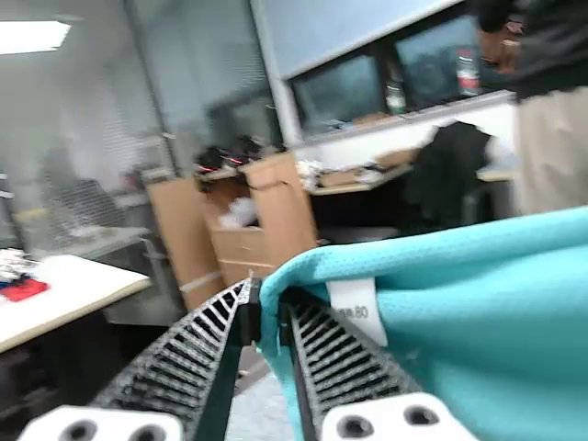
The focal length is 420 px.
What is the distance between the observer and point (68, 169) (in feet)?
7.578

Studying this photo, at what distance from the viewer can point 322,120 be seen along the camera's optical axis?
3.137 m

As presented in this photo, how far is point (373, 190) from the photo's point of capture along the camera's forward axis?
8.023 feet

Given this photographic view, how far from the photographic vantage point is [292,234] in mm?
2091

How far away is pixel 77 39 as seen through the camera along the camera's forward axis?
7.872 feet

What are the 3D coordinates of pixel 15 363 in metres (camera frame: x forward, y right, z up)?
(1.494, -0.955, -0.528)

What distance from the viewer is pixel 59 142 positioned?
2293 millimetres

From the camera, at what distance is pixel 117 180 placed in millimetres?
2475

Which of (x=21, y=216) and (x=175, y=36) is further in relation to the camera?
(x=175, y=36)

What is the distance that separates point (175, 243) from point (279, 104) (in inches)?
58.23

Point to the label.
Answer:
[354, 310]

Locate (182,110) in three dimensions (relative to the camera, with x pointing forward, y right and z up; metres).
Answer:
(2.840, -0.678, 0.712)

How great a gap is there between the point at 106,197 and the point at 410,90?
6.398 feet

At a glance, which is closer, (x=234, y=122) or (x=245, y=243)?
(x=245, y=243)

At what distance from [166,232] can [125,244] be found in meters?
0.258

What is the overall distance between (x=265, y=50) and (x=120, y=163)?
1.509m

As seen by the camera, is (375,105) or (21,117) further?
(375,105)

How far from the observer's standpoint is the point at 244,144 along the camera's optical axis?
263.3 centimetres
